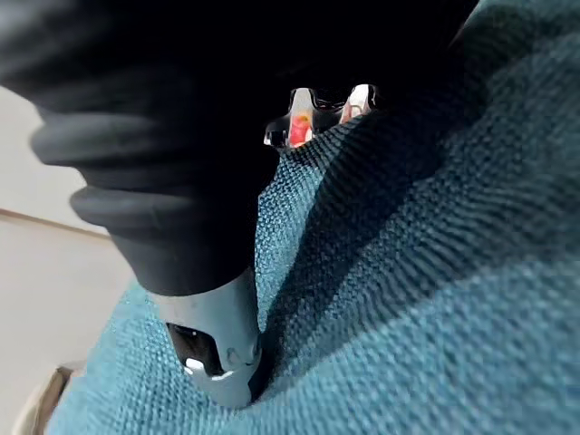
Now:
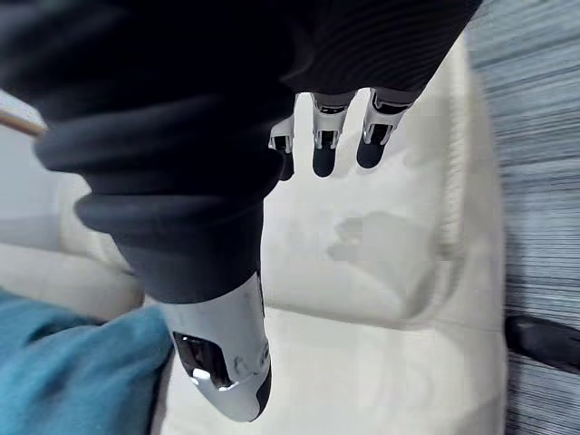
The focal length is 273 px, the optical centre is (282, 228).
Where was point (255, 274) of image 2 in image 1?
on the gripper
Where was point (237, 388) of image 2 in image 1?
on the gripper
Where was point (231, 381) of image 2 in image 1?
on the gripper
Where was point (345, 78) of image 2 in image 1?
on the gripper
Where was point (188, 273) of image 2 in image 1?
on the gripper
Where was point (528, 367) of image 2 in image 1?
out of view
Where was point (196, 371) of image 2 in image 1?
on the gripper
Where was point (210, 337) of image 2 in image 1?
on the gripper
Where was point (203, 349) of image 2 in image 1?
on the gripper
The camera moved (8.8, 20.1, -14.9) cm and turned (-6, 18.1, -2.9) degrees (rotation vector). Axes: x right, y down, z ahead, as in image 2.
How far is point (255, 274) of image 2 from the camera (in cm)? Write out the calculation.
Match in image 1: it moves with the camera, so can't triangulate
Depth by eye ≈ 7.0 cm
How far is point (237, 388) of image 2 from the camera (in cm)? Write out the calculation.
Match in image 1: it moves with the camera, so can't triangulate
Depth by eye ≈ 7.7 cm
